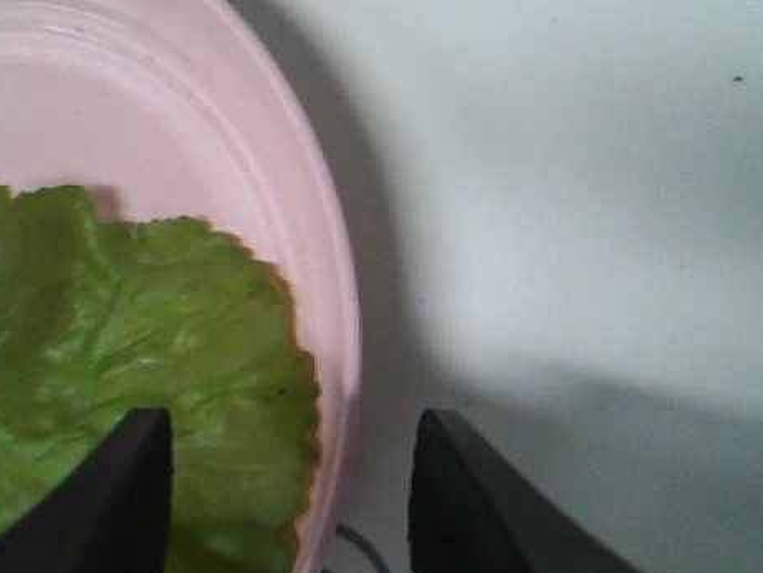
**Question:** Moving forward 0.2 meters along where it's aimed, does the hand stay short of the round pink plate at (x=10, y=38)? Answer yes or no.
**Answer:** No.

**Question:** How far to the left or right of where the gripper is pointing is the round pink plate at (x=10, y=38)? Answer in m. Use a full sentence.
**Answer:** The left/right displacement of the round pink plate at (x=10, y=38) relative to the tool tip is 0.070 meters to the left.

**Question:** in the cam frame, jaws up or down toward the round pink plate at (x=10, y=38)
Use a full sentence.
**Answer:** In this camera frame, the fingers aim at the round pink plate at (x=10, y=38) once they move up.

